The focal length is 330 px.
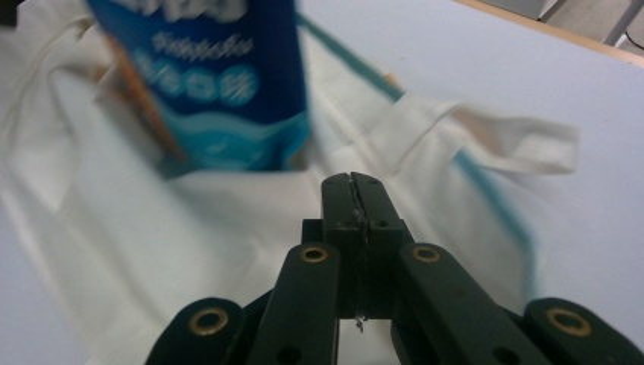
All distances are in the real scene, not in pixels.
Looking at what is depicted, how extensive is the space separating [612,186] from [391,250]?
0.227 m

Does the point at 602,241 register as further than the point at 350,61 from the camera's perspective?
No

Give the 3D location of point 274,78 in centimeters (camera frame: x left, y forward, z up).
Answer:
(1.9, 13.5, 4.2)

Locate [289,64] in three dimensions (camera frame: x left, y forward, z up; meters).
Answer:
(0.013, 0.132, 0.047)

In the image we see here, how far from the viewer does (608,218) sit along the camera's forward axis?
0.673 ft

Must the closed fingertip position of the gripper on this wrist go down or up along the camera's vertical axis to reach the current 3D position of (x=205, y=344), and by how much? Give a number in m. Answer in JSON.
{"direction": "down", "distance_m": 0.018}

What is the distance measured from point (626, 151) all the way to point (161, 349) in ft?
1.017

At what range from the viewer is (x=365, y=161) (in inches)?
8.84

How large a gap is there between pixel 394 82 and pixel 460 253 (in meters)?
0.156

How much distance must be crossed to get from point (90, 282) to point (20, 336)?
4.1 centimetres

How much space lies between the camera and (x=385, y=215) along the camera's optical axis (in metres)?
0.085

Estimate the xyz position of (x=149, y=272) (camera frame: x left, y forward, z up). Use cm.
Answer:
(9.3, 17.8, -4.9)

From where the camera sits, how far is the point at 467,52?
0.314 meters

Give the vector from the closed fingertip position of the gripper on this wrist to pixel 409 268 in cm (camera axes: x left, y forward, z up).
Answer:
(-0.9, -4.6, -1.1)

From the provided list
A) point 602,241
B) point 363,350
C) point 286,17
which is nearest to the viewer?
point 286,17

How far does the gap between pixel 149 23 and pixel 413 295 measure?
0.128 meters

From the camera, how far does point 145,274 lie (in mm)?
178

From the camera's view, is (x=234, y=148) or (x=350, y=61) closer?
(x=234, y=148)

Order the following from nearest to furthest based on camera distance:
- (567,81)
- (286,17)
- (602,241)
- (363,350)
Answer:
1. (286,17)
2. (363,350)
3. (602,241)
4. (567,81)

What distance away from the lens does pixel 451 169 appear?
0.216 meters

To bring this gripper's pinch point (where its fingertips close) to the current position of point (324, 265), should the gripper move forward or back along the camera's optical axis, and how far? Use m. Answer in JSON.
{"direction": "back", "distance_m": 0.044}

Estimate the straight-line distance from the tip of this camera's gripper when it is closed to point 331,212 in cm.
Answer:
2.6

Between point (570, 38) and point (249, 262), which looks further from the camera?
point (570, 38)

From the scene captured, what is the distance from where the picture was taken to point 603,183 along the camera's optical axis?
220mm

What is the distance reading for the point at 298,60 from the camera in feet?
0.439

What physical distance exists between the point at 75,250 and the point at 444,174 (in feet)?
0.751

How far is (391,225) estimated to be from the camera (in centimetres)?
8.0
